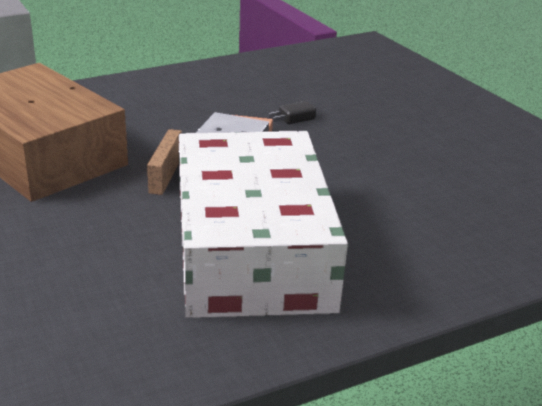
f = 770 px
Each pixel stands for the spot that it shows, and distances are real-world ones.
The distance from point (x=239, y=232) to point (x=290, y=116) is 37.0cm.
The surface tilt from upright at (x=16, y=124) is 90°.
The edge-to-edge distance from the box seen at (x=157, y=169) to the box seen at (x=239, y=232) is 1.9cm.
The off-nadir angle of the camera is 59°.
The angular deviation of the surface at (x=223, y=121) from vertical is 90°.
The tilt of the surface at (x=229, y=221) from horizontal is 0°.
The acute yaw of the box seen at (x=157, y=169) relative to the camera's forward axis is 7°.
